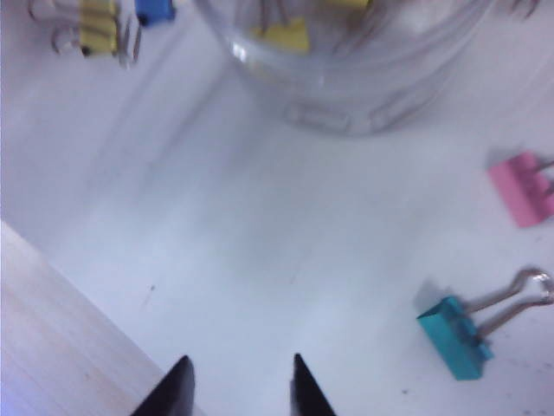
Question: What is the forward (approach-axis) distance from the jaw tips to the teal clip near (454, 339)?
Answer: 32 millimeters.

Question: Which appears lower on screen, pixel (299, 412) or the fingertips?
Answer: Pixel (299, 412).

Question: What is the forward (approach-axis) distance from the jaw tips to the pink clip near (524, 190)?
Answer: 66 millimeters.

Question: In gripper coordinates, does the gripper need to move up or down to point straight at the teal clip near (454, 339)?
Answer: Down.

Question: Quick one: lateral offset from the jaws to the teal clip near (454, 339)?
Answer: 68 millimeters right.

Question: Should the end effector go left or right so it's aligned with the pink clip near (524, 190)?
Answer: Right.

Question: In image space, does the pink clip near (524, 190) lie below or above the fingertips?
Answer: Above.

